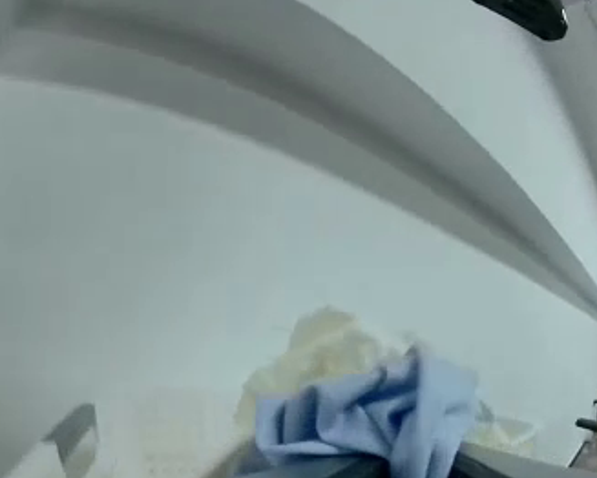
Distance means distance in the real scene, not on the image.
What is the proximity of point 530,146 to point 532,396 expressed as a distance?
1.008 m

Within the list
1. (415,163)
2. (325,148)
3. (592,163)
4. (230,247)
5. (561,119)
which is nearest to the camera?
(230,247)

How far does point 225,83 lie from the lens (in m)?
0.469

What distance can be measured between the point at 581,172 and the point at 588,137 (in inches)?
37.97

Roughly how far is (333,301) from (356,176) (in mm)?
251

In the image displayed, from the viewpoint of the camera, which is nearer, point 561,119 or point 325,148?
point 325,148

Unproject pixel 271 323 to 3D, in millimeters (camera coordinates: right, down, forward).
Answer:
(-45, 124, 413)

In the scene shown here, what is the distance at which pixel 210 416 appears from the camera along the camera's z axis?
342mm

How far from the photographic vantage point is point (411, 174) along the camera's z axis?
61.7 centimetres

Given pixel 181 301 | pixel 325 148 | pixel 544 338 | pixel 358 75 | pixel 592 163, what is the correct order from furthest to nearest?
pixel 592 163 → pixel 544 338 → pixel 325 148 → pixel 358 75 → pixel 181 301

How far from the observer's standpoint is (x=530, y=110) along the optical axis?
2.567 feet

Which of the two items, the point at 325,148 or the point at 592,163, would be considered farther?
the point at 592,163

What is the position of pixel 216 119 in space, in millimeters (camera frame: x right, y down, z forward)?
(-132, -185, 452)

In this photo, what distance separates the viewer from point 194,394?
0.345m

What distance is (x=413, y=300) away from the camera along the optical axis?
540 mm

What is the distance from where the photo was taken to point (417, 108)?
0.491 metres

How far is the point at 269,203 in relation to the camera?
0.459 meters

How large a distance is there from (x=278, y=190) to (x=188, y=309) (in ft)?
0.728

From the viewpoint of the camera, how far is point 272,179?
1.541 feet

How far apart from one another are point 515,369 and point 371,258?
2.480 feet

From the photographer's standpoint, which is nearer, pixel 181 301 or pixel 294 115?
pixel 181 301

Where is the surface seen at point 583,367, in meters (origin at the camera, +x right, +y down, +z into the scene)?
(2.124, 0.904, 1.179)

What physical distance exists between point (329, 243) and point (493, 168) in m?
0.454
